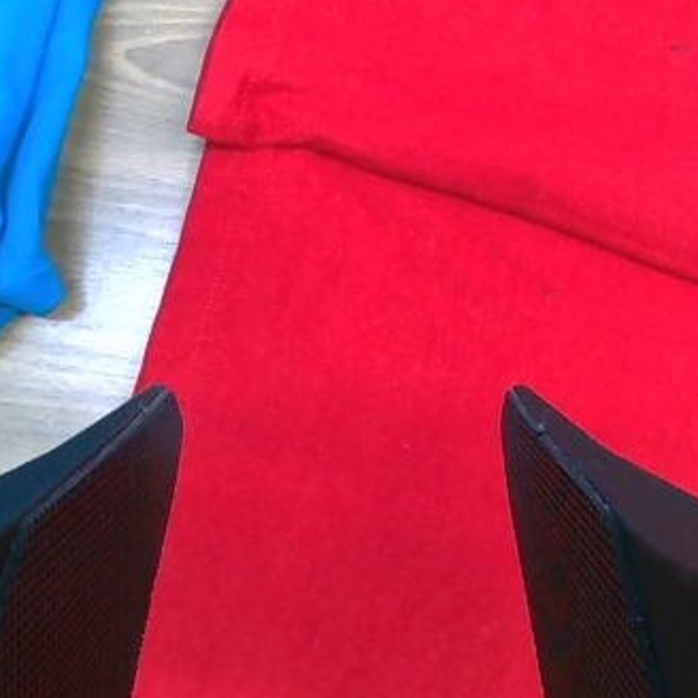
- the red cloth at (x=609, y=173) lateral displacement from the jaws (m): right: 0.084
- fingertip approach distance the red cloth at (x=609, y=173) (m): 0.125
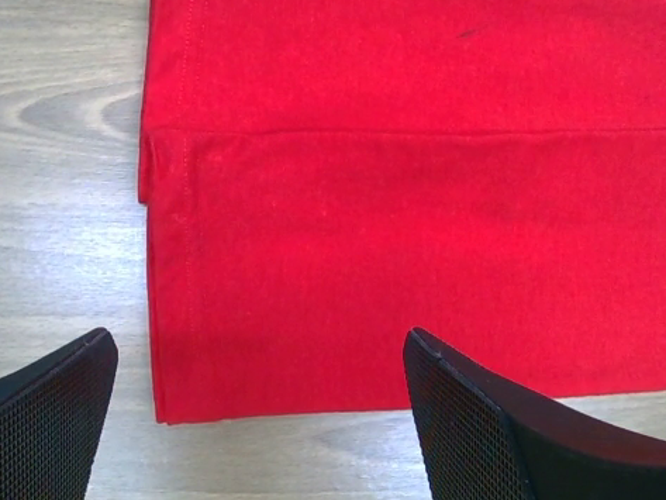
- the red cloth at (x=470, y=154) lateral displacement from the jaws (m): right: 0.096
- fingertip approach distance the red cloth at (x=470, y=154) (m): 0.127
